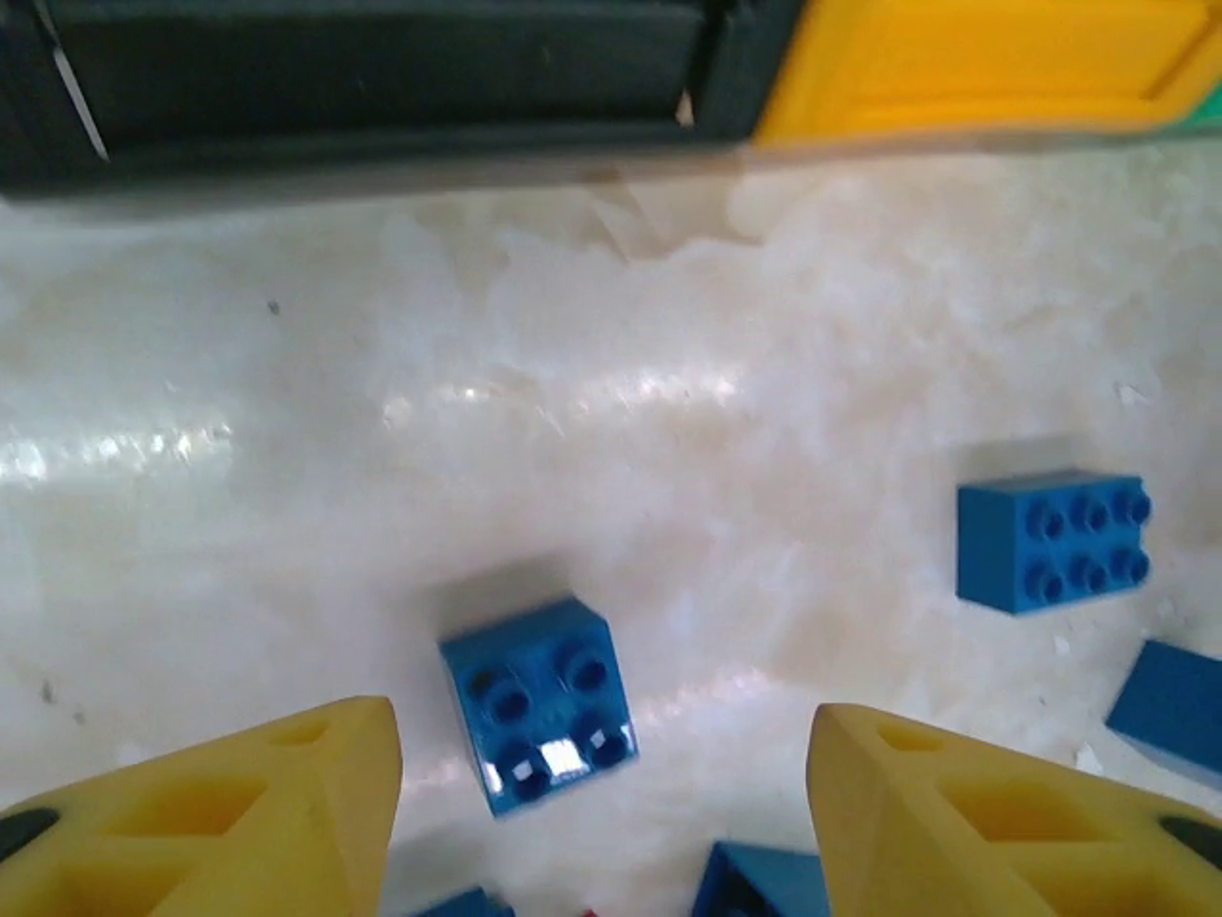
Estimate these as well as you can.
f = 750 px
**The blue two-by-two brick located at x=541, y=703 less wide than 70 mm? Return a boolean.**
True

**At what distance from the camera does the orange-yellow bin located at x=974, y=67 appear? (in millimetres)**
About 145 mm.

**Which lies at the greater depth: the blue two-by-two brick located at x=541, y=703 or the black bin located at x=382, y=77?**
The blue two-by-two brick.

